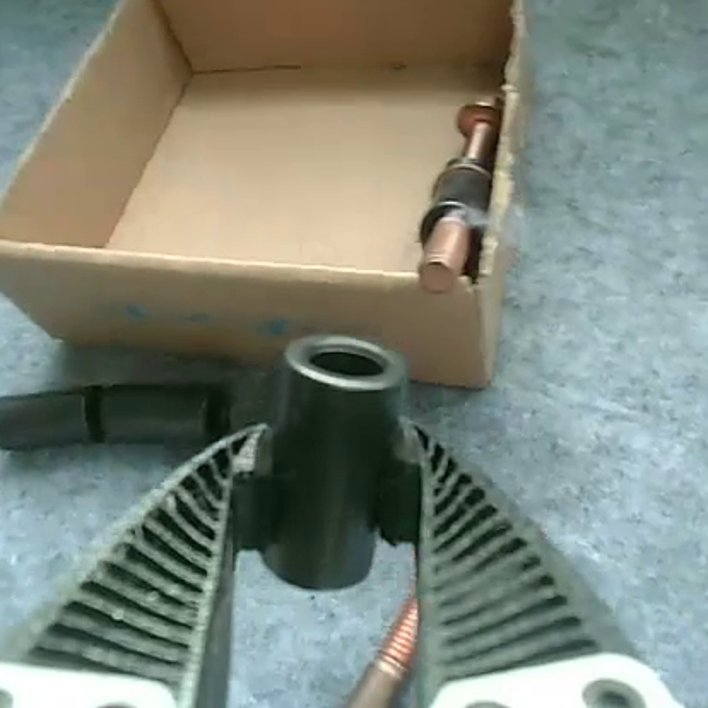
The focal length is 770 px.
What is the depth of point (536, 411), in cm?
21.6
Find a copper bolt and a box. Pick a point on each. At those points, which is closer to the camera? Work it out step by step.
Copper bolt: at (445, 259), depth ≈ 17.4 cm
Box: at (216, 195), depth ≈ 29.5 cm
Depths: 17.4 < 29.5
Closer to the camera: copper bolt
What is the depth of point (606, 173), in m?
0.262
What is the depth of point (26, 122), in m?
0.354
